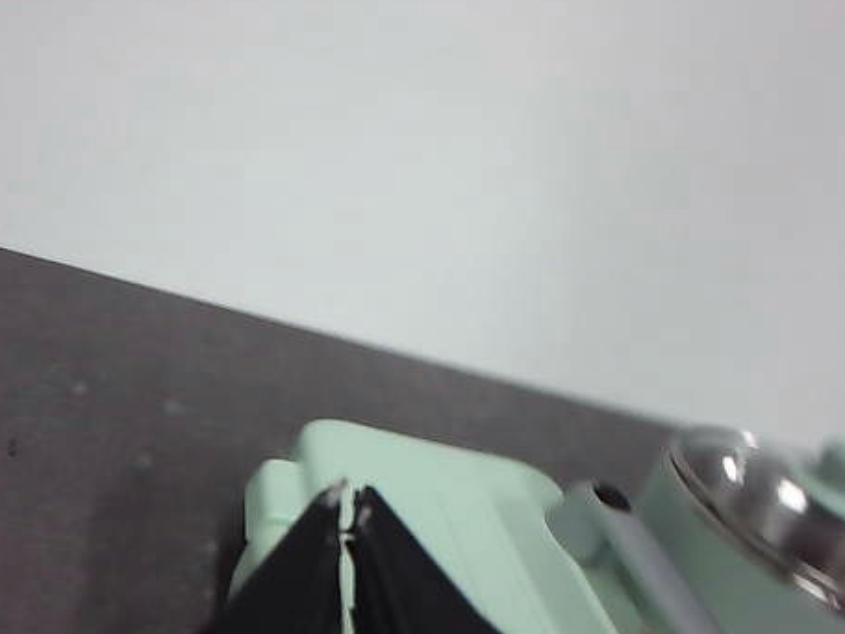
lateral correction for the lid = Right.
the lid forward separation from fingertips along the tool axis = 27 centimeters.
